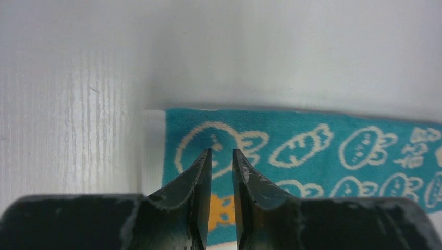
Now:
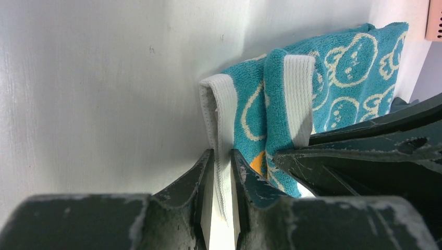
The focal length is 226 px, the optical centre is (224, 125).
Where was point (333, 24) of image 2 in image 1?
[410, 114]
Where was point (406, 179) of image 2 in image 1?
moved
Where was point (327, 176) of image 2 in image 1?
moved
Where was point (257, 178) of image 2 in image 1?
on the gripper
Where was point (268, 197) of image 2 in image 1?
on the gripper
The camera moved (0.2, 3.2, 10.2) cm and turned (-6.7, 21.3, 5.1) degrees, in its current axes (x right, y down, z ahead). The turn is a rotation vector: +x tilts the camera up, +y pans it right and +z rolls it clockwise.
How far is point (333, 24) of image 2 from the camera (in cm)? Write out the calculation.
Match in image 1: (410, 114)
Lens distortion: small
With the camera's turn undone = (410, 114) rotated by (6.7, -21.3, -5.1) degrees = (297, 81)
Disparity in y = 81 - 24 = 57 px
Pixels from centre = 81 - 125 = -44 px
Depth = (focal length * move down - pixels from centre * move ahead) / disparity = (226 * 3.2 - (-44) * 10.2) / 57 = (723.2 - (-448.8)) / 57 = 1172 / 57 = 20.6 cm
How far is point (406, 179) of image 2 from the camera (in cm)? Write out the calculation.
Match in image 1: it moved, so can't triangulate
Depth by eye ≈ 7.8 cm
